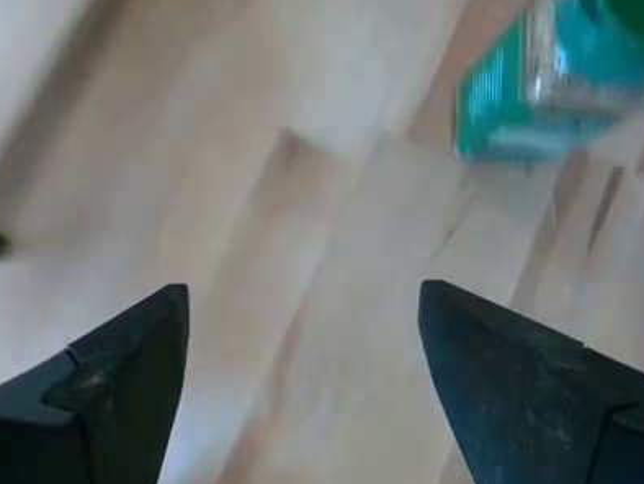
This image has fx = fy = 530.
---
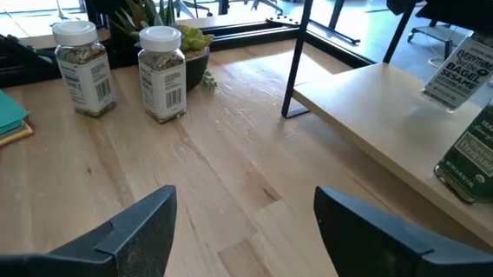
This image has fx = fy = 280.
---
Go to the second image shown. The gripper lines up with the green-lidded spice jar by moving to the right.
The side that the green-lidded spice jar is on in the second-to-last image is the right.
